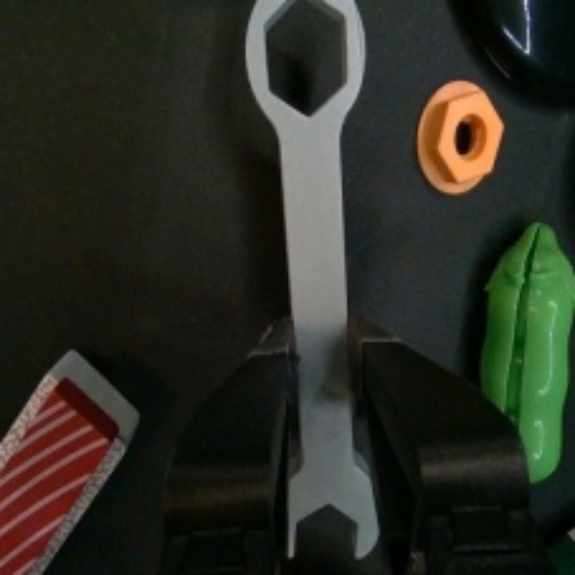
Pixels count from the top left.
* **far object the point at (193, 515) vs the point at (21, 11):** point at (21, 11)
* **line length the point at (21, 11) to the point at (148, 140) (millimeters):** 55
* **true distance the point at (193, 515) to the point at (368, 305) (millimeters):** 121
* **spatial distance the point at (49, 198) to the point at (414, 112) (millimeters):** 151
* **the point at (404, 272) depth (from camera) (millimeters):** 176
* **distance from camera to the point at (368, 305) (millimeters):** 177
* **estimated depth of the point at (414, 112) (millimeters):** 167
